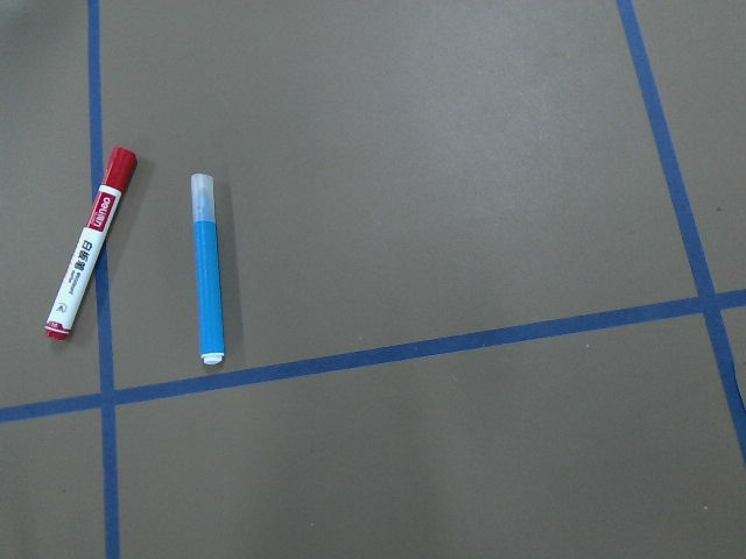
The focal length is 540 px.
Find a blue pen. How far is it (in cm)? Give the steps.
Pixel: (208, 275)
Edge pixels: (202, 173), (213, 365)
Size in pixels = sqrt((213 - 202)^2 + (365 - 173)^2) = 192 px
Physical size ≈ 13.5 cm
Depth = focal length * physical size / size in pixels = 540 * 13.5 / 192 = 38.0 cm
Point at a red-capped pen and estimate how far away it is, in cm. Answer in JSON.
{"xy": [85, 259], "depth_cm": 37.9}
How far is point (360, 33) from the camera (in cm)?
39.9
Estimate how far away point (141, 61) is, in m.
0.422
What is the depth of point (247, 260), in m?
0.375
